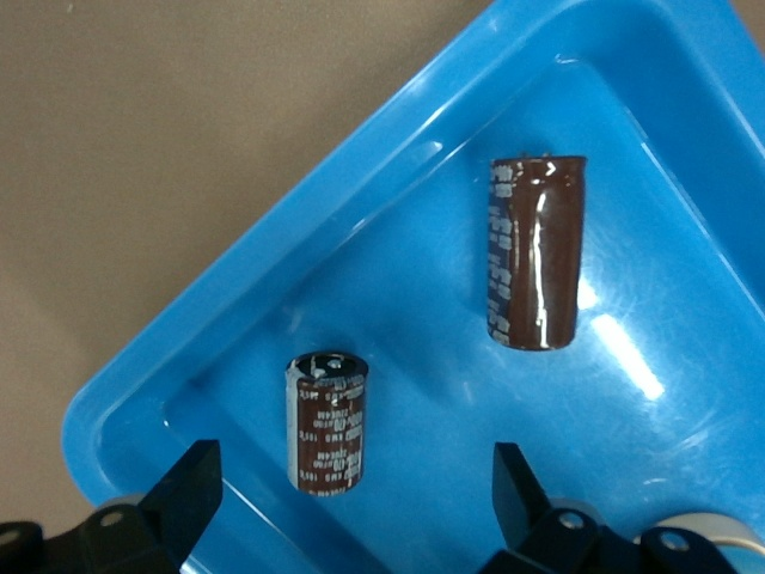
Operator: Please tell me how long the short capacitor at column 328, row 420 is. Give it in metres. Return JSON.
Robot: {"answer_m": 0.052}
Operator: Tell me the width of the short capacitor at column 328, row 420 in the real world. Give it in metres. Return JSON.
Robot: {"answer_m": 0.027}
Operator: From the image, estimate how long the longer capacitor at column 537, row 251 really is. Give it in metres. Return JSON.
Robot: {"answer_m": 0.060}
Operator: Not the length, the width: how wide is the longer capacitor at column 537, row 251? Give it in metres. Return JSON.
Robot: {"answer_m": 0.029}
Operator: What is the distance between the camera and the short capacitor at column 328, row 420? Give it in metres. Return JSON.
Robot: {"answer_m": 0.158}
